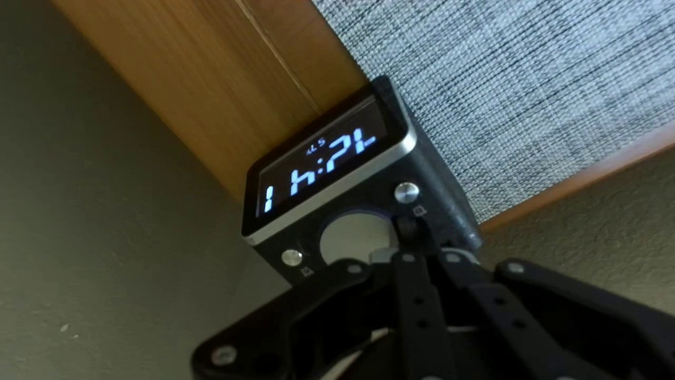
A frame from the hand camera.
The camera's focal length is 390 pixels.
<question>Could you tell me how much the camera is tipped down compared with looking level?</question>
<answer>about 59 degrees</answer>
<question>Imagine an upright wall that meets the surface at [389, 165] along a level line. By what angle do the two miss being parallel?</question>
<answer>about 78 degrees</answer>
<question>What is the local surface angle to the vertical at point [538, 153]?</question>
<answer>about 82 degrees</answer>
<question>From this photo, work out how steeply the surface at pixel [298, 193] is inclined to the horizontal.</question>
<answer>about 79 degrees</answer>
